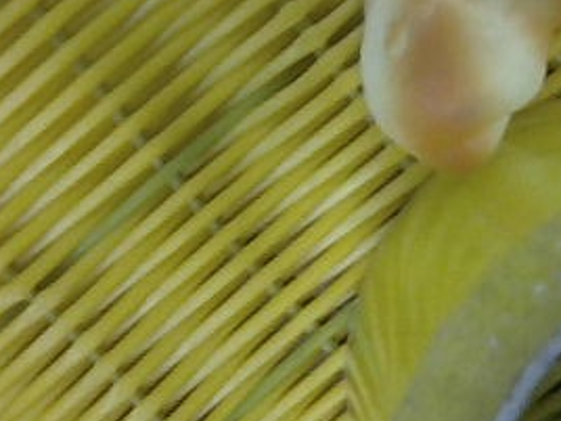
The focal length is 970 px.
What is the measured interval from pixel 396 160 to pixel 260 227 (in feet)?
0.092

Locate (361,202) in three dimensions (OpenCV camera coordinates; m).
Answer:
(0.015, -0.002, 0.180)

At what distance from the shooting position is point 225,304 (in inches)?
7.25

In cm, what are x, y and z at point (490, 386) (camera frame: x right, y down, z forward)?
(3.0, 2.5, 13.9)

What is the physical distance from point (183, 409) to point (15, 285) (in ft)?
0.125

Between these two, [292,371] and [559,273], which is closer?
[559,273]

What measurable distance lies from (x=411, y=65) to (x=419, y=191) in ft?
0.122

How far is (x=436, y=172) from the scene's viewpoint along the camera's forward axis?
0.578ft

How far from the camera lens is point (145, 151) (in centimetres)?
17.5

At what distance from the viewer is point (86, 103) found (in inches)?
6.81

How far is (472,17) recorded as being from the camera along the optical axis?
0.459ft

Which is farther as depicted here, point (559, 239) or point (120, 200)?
point (120, 200)

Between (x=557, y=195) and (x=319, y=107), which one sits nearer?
(x=557, y=195)

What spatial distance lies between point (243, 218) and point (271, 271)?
11mm

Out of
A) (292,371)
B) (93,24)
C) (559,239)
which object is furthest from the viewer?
(292,371)

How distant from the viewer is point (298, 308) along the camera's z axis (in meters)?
0.187

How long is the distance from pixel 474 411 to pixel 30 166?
8.7cm

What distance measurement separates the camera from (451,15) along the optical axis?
0.140 m

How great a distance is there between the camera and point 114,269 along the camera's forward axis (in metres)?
0.181

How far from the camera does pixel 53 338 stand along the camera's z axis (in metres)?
0.184

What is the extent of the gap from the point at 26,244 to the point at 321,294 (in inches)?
2.12

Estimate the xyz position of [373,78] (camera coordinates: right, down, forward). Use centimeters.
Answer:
(1.4, -2.1, 15.0)

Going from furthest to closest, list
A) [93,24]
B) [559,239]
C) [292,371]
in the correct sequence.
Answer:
[292,371] > [93,24] > [559,239]
